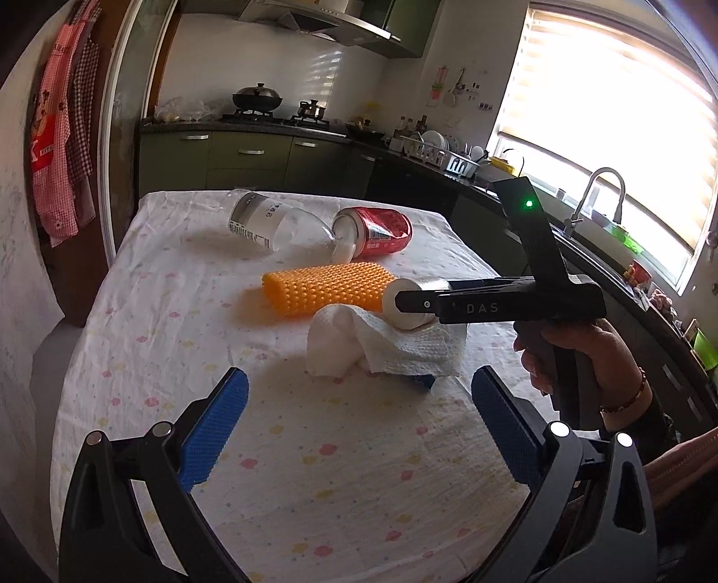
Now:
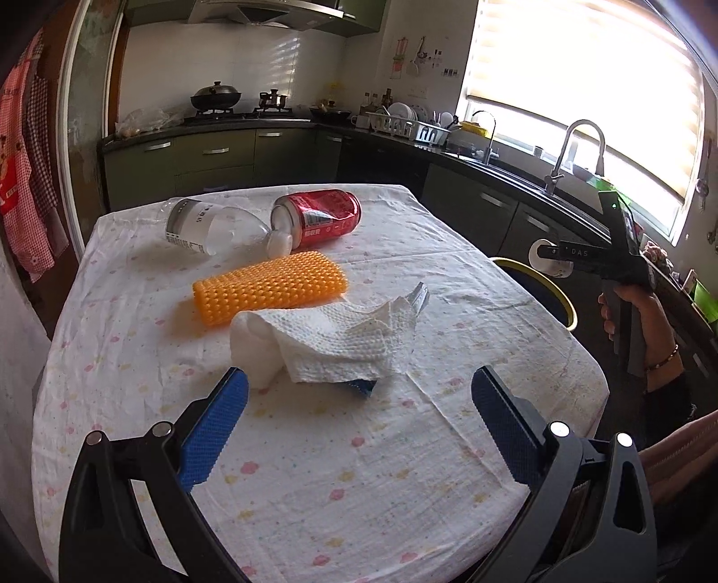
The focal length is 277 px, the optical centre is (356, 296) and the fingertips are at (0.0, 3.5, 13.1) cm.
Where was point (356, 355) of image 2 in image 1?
[426, 354]
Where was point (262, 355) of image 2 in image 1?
[339, 347]
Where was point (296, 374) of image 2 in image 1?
[377, 365]
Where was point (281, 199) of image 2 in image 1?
[346, 210]
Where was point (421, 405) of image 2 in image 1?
[469, 405]
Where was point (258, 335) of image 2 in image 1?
[339, 328]
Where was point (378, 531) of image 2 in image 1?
[440, 508]
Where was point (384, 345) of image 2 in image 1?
[447, 349]
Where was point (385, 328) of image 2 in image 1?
[446, 336]
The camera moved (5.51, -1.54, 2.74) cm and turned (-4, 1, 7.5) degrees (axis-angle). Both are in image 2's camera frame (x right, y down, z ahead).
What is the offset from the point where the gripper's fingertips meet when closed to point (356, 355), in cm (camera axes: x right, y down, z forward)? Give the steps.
Match in image 1: (426, 354)
Lens distortion: small
Without the rotation = (426, 354) rotated by (4, -1, -7.5) degrees = (426, 325)
Parallax in x = 426 - 356 = 70 px
Pixels from centre = 426 - 356 = 70 px
Depth = (focal length * move right - pixels from centre * move ahead) / parallax = (277 * 5.51 - 70 * 2.74) / 70 = (1526.27 - 191.8) / 70 = 1334.47 / 70 = 19.1 cm
Right of the camera = (x - centre x) * depth / focal length = (356 - 356) * 19.1 / 277 = 0.0 cm
Down from the camera = (y - centre y) * depth / focal length = (355 - 296) * 19.1 / 277 = 4.1 cm
From the fingertips = (right, down, depth) - fingertips = (0.0, 4.1, 19.1) - (0.0, 3.5, 13.1) = (0.0, 0.6, 6.0) cm
Between the fingers? no
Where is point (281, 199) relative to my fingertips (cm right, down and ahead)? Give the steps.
Match in image 1: (346, 210)
Lens distortion: too large to triangulate
Depth by eye ~ 30.2 cm
Right of the camera ~ -8.8 cm
Down from the camera ~ -11.3 cm
From the fingertips = (right, down, depth) - fingertips = (-8.8, -11.3, 30.2) - (0.0, 3.5, 13.1) = (-8.8, -14.8, 17.1) cm
Between the fingers? no
